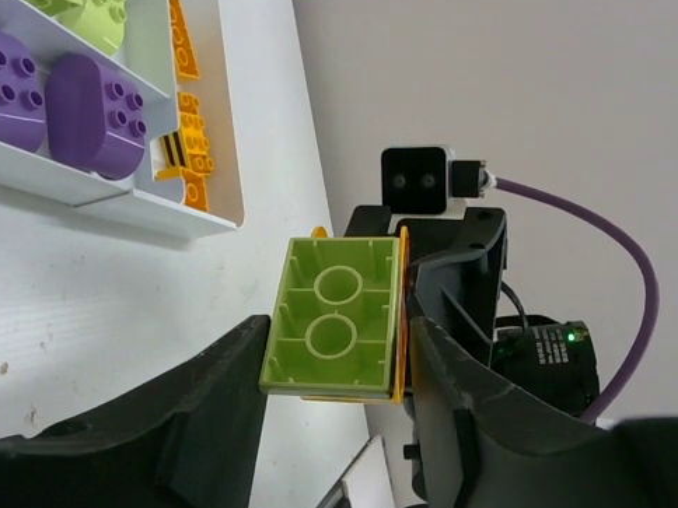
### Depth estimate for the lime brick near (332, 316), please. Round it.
15 centimeters

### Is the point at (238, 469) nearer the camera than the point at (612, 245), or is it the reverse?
the point at (238, 469)

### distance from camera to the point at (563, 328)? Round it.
32 centimeters

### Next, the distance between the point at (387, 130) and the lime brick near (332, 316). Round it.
71 centimeters

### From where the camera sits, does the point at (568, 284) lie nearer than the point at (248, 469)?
no

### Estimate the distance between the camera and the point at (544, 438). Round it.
7 centimeters

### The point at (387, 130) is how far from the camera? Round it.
83 centimeters

